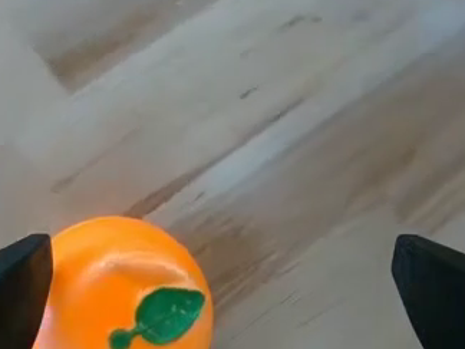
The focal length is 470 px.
How much should the hand move up or down, in its own frame, to line up with the toy orange? Report lengths in millimeters.
=> Down by 22 mm
How far do I shift left or right to line up with the toy orange? Report lengths in millimeters.
=> Left by 27 mm
